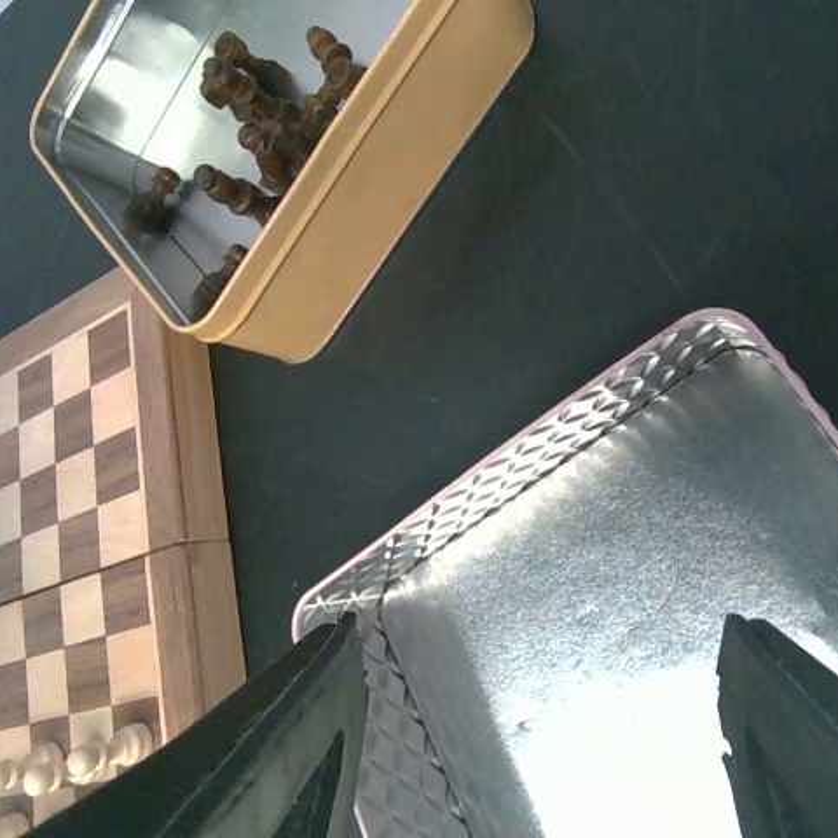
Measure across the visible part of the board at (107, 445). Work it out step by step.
Physical span ~ 21.3 cm
Edge pixels: (107, 276), (107, 737)
Span in the image = 737 - 276 = 461 px
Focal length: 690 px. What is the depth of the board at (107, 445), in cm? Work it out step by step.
Distance = focal length * physical span / span in the image = 690 * 21.3 / 461 = 31.9 cm
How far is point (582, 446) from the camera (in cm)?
22.9
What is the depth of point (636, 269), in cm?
23.5
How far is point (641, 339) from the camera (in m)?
0.231
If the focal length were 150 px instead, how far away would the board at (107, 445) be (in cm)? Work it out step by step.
Distance = focal length * physical span / span in the image = 150 * 21.3 / 461 = 6.9 cm
